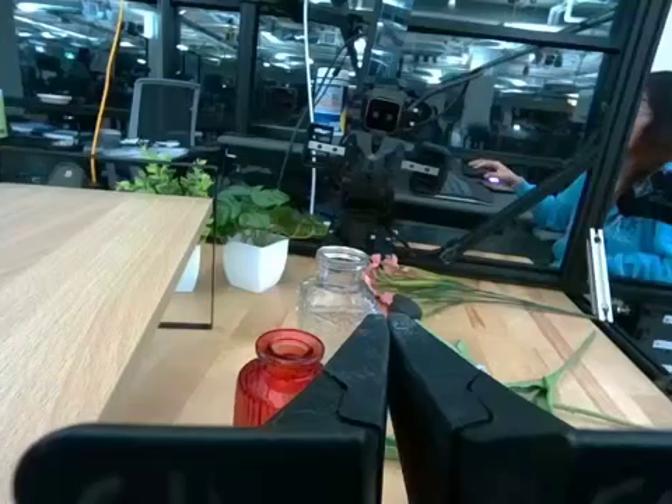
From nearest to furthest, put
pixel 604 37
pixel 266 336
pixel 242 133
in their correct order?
pixel 266 336
pixel 604 37
pixel 242 133

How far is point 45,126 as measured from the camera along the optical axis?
2416mm

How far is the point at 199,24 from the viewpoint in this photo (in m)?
3.131

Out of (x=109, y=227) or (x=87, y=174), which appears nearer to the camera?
(x=109, y=227)

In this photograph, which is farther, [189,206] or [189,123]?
[189,123]

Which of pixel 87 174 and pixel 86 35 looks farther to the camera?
pixel 86 35

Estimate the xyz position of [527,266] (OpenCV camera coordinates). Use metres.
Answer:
(0.339, 0.026, 0.806)

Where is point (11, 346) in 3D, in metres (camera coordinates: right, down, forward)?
(-0.129, 0.038, 0.178)

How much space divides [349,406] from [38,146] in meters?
2.509

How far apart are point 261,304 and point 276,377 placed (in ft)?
1.181

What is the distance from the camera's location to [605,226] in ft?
2.443

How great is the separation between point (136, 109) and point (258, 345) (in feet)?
9.588

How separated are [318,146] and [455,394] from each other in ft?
3.543

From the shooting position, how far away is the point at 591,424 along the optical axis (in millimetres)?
415

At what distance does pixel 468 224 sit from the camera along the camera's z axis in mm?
1062

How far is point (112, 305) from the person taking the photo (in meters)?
0.219

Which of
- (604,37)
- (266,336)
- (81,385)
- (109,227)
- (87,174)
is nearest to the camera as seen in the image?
(81,385)

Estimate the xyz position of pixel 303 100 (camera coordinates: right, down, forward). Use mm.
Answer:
(-88, -402, 1203)

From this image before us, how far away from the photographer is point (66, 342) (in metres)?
0.184

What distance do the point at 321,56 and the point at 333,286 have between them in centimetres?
95.2

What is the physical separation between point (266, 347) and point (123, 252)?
5.00 inches

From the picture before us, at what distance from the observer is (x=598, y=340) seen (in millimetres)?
593

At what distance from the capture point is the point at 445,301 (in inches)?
26.00
